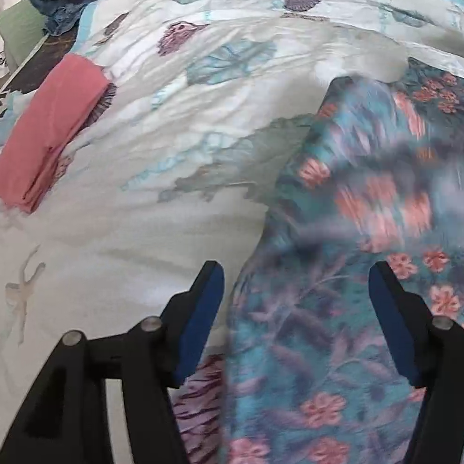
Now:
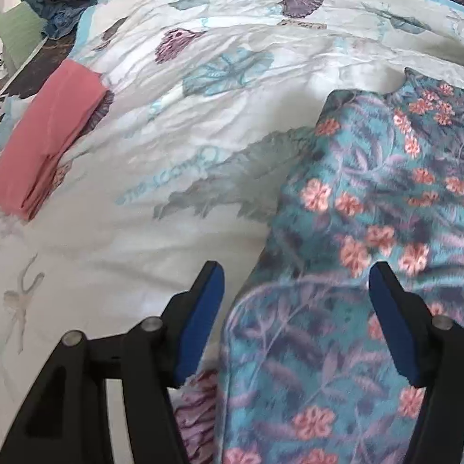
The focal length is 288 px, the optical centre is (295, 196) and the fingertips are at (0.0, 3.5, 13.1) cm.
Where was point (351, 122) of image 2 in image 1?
[350, 105]
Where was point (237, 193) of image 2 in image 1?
[242, 177]
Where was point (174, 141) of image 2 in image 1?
[178, 128]
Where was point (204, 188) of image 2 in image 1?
[209, 173]
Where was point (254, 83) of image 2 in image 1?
[258, 72]
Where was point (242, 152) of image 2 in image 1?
[246, 138]
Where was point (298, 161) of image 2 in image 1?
[301, 144]
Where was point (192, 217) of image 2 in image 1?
[197, 201]
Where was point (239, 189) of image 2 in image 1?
[244, 173]
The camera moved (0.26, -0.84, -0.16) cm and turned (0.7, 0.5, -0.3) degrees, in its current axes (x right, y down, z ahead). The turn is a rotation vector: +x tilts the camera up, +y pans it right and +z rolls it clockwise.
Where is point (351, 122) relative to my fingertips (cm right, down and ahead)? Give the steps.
Same point in image 1: (350, 105)
Lens distortion: too large to triangulate
Depth by eye ≈ 21.4 cm
Right of the camera ≈ 4.3 cm
Down from the camera ≈ -5.7 cm
Offset = (right, down, depth) - fingertips = (4.3, -5.7, 21.4) - (0.0, 3.5, 13.1) = (4.3, -9.2, 8.3) cm
Between the fingers? no
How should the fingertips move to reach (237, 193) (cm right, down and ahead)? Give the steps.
Same point in image 1: (242, 177)
Lens distortion: small
Without the rotation = (242, 177) rotated by (-0.7, -0.5, 0.3) degrees = (240, 180)
Parallax in y = 180 - 193 = -13 px
Pixels from centre = 180 - 196 = -16 px
Depth = (focal length · move down - pixels from centre · move ahead) / parallax = (288 · (-0.84) - (-16) · (-0.16)) / (-13) = (-241.92 - 2.56) / (-13) = -244.48 / (-13) = 18.8 cm
Right of the camera = (x - centre x) · depth / focal length = (237 - 295) · 18.8 / 288 = -3.8 cm
Down from the camera = (y - centre y) · depth / focal length = (193 - 196) · 18.8 / 288 = -0.2 cm
Offset = (right, down, depth) - fingertips = (-3.8, -0.2, 18.8) - (0.0, 3.5, 13.1) = (-3.8, -3.7, 5.7) cm
Between the fingers? no
